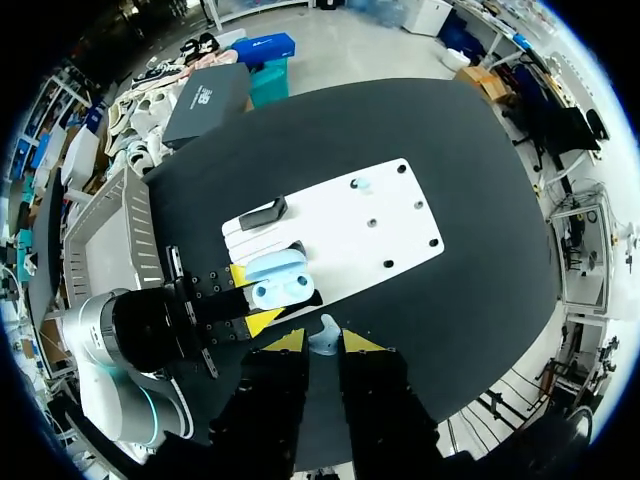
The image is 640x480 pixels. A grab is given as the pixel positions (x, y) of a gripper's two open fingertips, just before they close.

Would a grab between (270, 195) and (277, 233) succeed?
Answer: Yes

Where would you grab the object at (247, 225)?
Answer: [[261, 204], [272, 232]]

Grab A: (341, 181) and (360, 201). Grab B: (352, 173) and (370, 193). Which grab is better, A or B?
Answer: B

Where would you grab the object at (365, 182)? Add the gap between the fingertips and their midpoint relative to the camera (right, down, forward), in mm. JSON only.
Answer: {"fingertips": [[343, 197], [371, 175]], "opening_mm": 54, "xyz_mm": [47, -91, 281]}

